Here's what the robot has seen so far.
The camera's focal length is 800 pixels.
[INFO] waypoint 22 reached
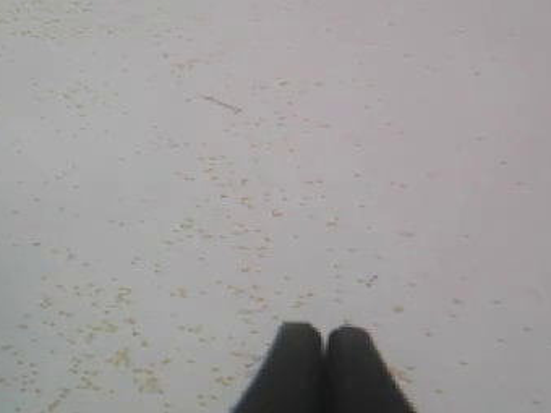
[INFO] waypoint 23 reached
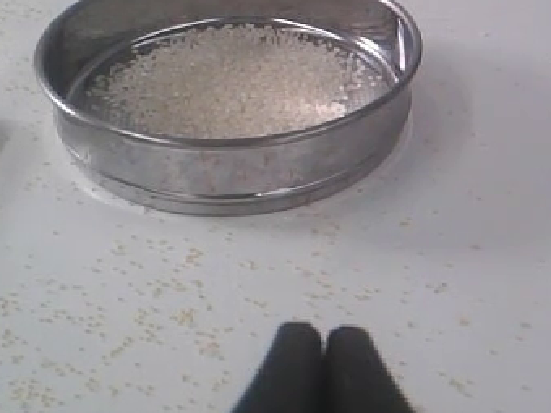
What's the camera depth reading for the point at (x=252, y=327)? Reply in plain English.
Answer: Estimated at 331mm.
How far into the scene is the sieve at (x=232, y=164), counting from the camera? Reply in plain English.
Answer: Close to 362mm.
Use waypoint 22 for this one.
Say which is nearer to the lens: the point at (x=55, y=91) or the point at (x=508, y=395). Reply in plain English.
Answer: The point at (x=508, y=395) is closer.
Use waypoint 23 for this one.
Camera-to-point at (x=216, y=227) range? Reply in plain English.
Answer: 381mm, roughly.
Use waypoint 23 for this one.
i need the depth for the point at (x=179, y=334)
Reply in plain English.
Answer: Close to 330mm.
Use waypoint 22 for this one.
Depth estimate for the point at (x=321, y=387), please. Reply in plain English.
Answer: Depth: 96mm.
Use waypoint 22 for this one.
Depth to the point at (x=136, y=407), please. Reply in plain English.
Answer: About 318mm from the camera.
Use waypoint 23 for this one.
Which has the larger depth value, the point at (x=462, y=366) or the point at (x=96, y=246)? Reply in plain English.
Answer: That would be the point at (x=96, y=246).
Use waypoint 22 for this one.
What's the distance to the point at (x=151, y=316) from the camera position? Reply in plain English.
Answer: Approximately 355mm.
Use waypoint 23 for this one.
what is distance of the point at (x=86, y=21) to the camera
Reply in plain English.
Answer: Somewhere near 475mm.
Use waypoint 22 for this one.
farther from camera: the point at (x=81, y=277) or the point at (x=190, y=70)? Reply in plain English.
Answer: The point at (x=190, y=70) is further away.
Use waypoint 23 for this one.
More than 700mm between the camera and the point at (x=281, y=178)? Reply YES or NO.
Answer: NO
